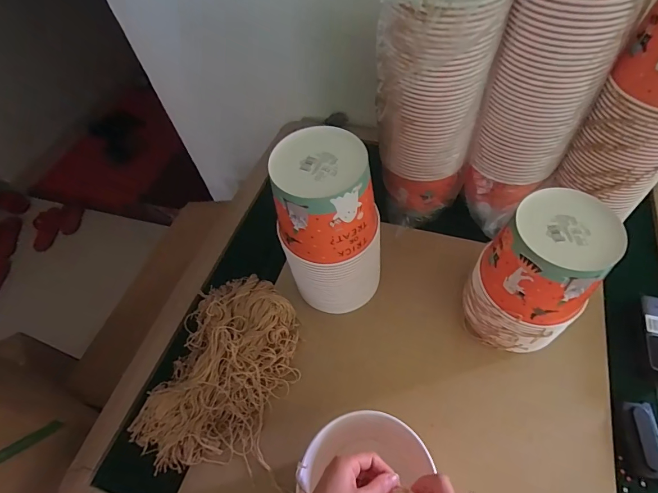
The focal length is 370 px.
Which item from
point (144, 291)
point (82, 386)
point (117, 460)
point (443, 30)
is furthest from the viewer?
point (144, 291)

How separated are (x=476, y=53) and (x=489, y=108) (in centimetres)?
12.3

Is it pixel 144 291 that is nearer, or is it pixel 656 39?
pixel 656 39

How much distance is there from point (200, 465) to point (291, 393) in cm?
16.7

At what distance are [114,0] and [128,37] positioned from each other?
86 millimetres

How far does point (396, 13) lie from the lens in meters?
0.465

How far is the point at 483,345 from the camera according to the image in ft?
2.037

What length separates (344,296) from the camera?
24.77 inches

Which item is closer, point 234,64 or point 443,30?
point 443,30

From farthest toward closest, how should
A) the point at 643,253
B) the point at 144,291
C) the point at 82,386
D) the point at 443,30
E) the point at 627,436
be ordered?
1. the point at 144,291
2. the point at 82,386
3. the point at 643,253
4. the point at 627,436
5. the point at 443,30

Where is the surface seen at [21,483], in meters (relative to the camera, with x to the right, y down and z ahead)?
(-0.483, 0.374, 0.609)

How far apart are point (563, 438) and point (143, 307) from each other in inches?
41.18

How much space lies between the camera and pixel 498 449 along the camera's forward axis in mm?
535

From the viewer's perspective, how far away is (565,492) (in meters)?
0.490

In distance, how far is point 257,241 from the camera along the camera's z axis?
2.614 feet

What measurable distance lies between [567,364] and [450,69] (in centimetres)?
48.0

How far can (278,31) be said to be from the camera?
116.0 cm

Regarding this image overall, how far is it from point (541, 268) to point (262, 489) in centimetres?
50.2

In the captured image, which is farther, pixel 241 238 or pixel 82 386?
pixel 82 386

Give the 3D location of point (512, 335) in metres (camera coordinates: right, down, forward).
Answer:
(0.286, 0.138, 0.562)

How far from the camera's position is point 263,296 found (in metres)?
0.650

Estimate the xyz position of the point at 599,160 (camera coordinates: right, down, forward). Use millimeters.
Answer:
(450, -143, 594)

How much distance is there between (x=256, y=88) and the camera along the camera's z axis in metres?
1.262
